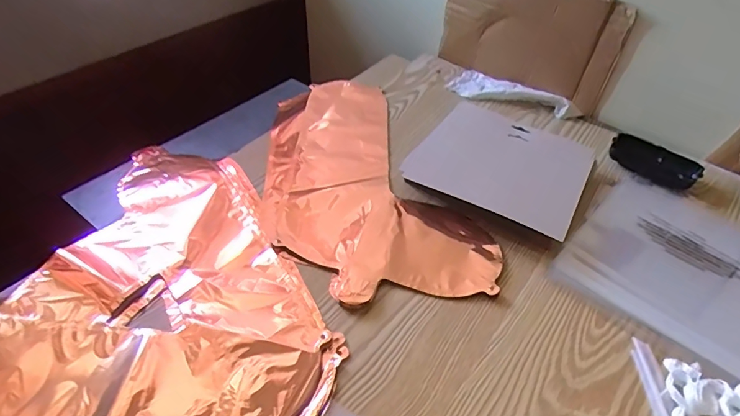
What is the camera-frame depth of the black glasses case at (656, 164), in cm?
60.3
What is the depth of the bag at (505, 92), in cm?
73.1
